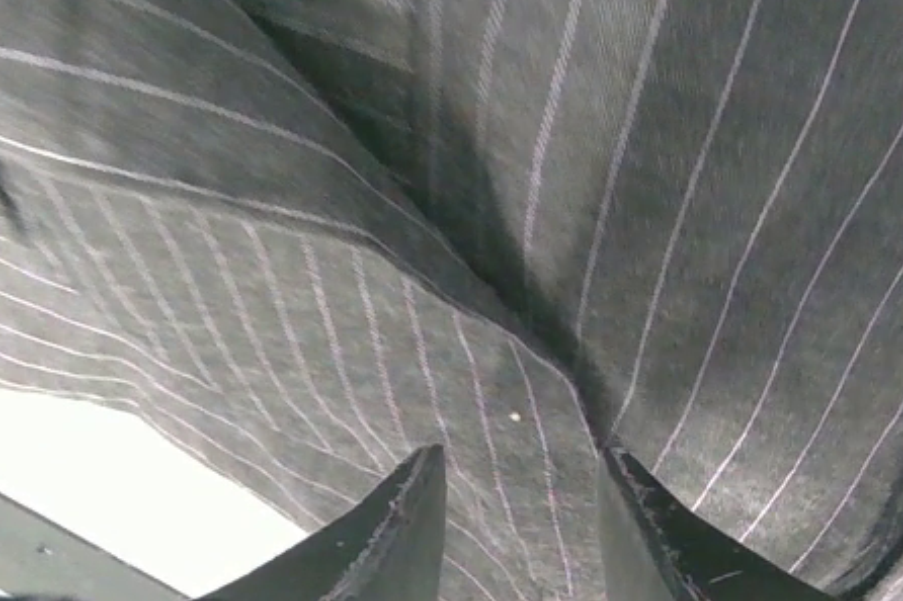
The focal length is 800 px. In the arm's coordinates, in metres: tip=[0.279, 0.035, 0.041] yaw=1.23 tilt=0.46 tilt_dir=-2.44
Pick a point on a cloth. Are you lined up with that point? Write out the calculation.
Cloth: pixel (756, 185)
Where the gripper would land: (534, 412)
Error right in the picture ≈ 0.034 m
Error up in the picture ≈ 0.053 m
Picture right, in the arm's axes = (cos(yaw), sin(yaw)) = (cos(1.23), sin(1.23)) = (0.334, 0.942)
Picture up, in the arm's axes = (-sin(yaw), cos(yaw)) = (-0.942, 0.334)
Move = error right * picture right + error up * picture up = 0.034 * (0.334, 0.942) + 0.053 * (-0.942, 0.334) = (-0.039, 0.050) m
Goal = tip + move = (0.279, 0.035) + (-0.039, 0.050) = (0.240, 0.085) m
Distance to move = sqrt((-0.039)^2 + 0.050^2) = 0.063 m
Lined up (within 0.02 m)? 0.063 >= 0.02, so no
